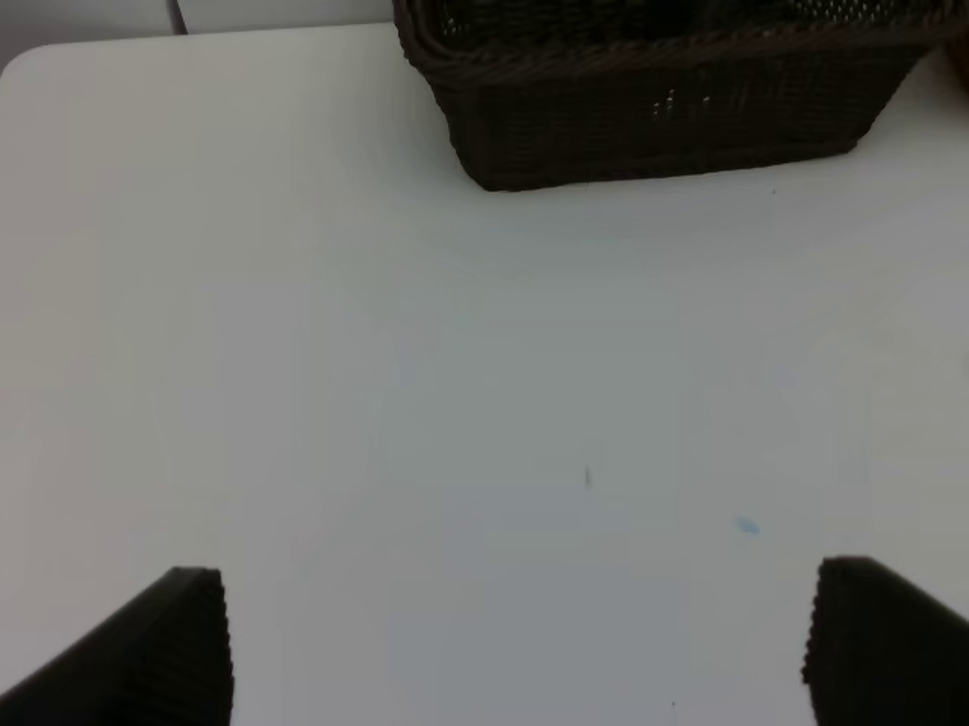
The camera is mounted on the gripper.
Distance from the jaw tips to the dark basket at 560,91 along the approach axis (cm)? about 38.3cm
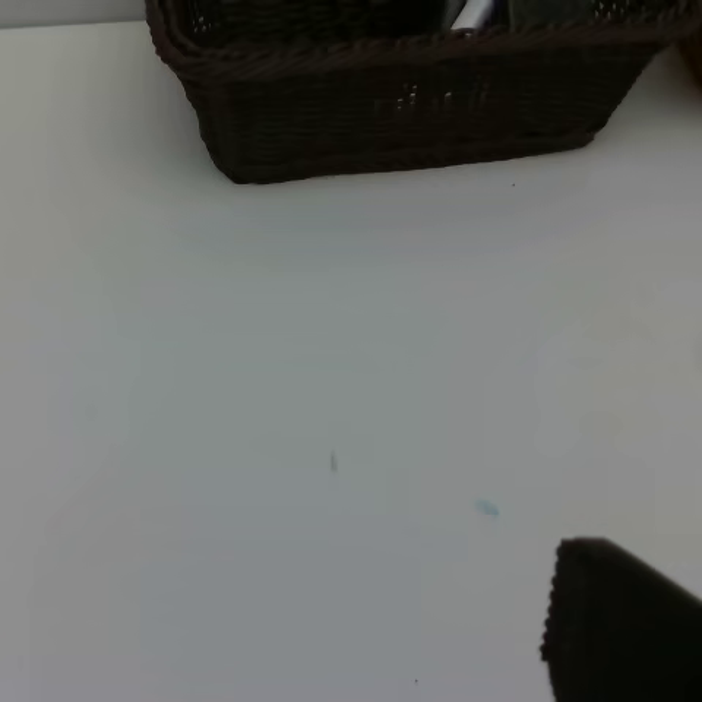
Distance from the jaw tips to the dark basket at 303,88 along the approach axis (cm)? about 38.4cm
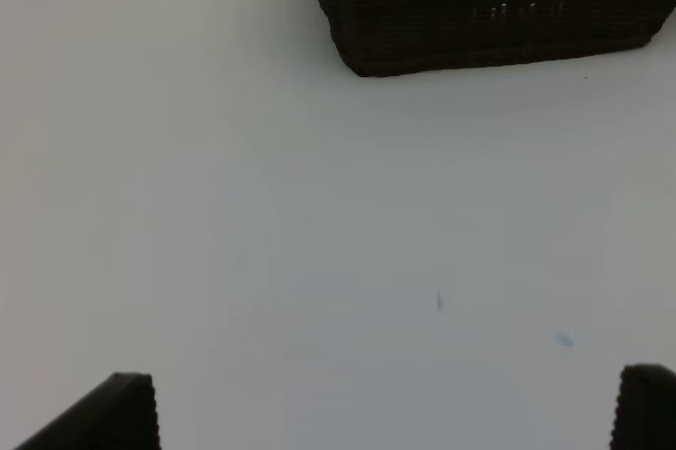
Distance from the jaw tips to the dark basket at 412,1 along the approach axis (cm)? about 38.5cm
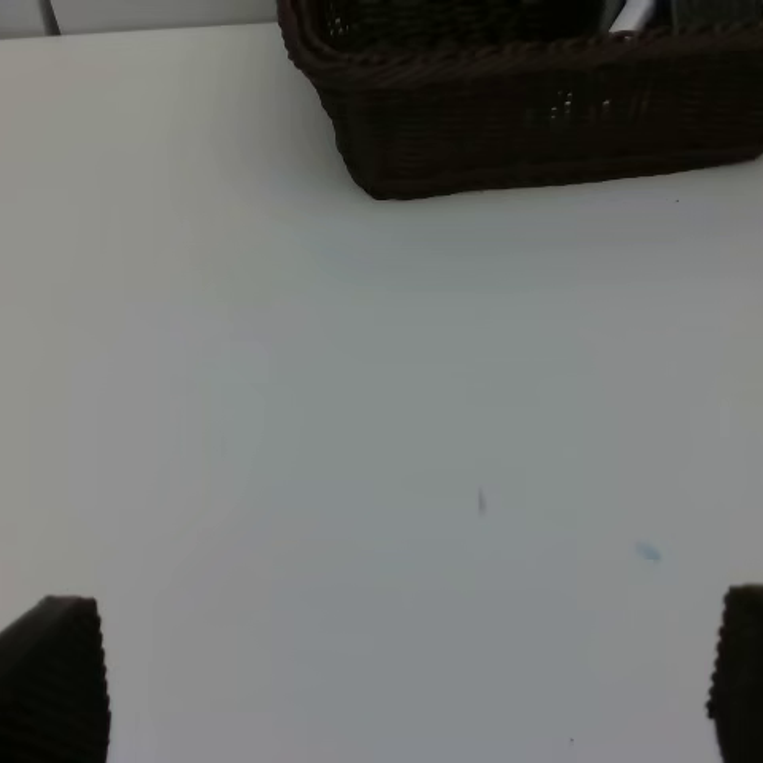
Distance from the jaw tips to the dark basket at 445,96 along the approach axis (cm)? about 38.3cm
